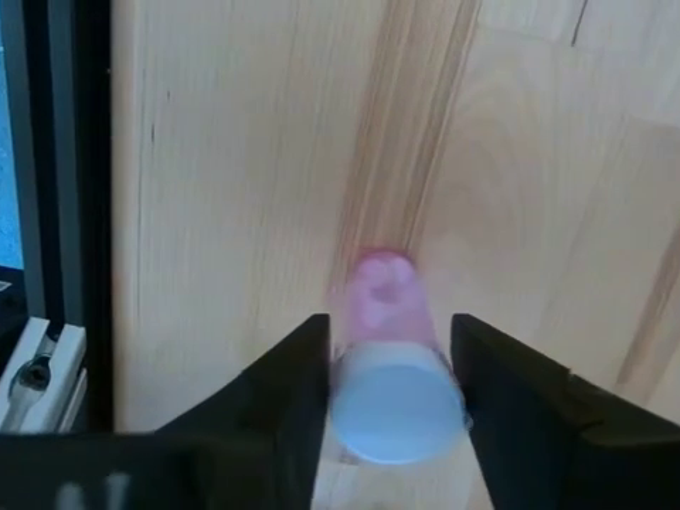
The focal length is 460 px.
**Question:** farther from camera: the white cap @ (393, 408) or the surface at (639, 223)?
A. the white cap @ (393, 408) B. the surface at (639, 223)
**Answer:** B

